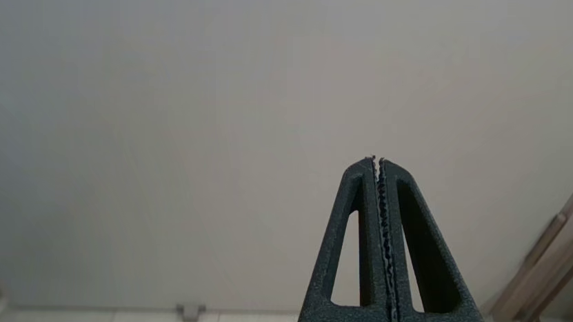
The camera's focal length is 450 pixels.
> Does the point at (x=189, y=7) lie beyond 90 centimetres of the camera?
Nope.
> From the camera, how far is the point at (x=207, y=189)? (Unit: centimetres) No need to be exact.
64 centimetres.
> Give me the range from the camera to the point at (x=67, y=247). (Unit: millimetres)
727 millimetres.
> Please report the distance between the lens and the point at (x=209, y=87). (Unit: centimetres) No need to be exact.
53 centimetres.
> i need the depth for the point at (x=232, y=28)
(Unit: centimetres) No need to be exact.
48 centimetres.
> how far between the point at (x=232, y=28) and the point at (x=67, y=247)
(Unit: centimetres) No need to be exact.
47 centimetres.
